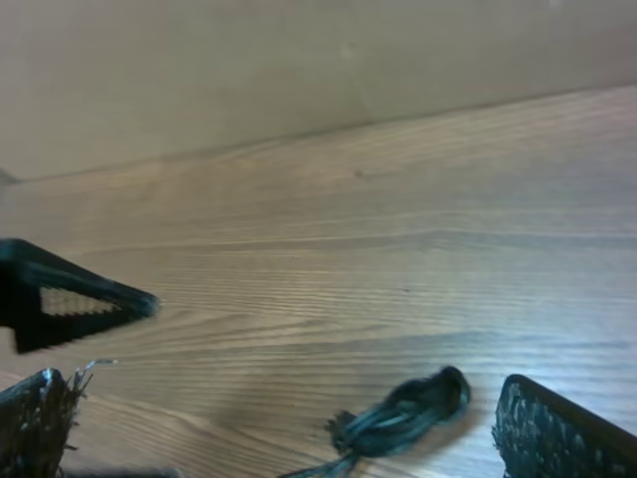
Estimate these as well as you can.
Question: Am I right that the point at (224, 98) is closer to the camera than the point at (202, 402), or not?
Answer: No.

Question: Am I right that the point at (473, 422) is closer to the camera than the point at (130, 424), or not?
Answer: Yes.

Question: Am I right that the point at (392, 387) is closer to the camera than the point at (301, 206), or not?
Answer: Yes.

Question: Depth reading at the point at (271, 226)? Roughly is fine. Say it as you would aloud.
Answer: Fifty-four centimetres.

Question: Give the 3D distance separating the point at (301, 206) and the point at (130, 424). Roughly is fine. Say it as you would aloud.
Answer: Thirty-three centimetres.

